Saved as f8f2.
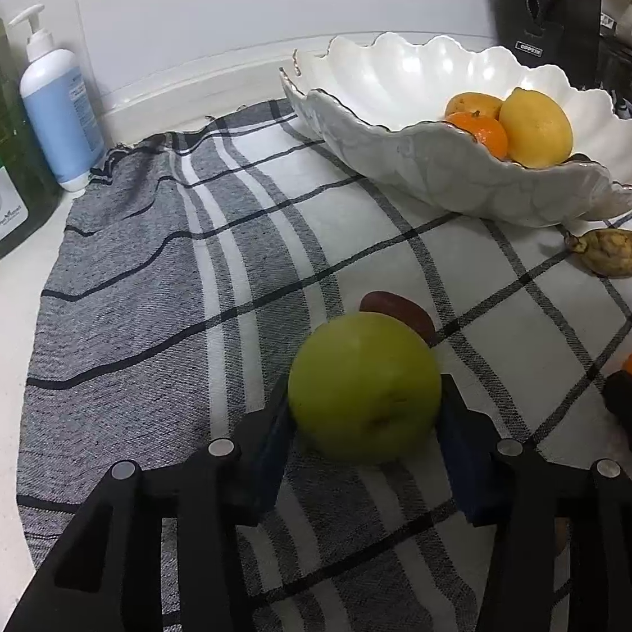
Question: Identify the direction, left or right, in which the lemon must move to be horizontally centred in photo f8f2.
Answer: Left

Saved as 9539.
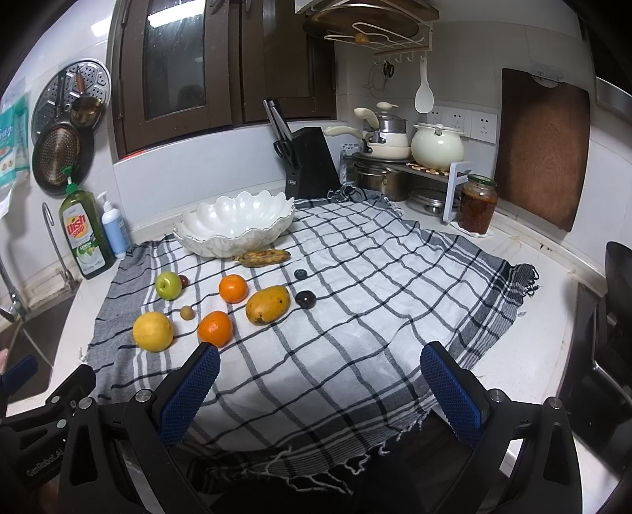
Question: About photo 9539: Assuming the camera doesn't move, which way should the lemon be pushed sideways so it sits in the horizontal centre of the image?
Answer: Right

